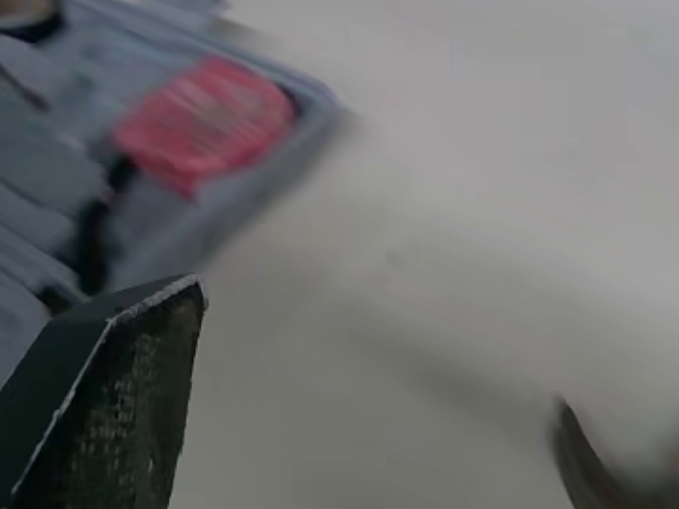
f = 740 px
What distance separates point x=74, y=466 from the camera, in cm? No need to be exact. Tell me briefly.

Point x=74, y=466 sits about 6 cm away.

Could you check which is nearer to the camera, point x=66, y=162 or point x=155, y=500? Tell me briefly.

It's point x=155, y=500.

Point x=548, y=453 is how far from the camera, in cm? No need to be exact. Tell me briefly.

I'd estimate 19 cm.

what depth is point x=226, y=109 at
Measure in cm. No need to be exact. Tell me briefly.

Somewhere near 27 cm.

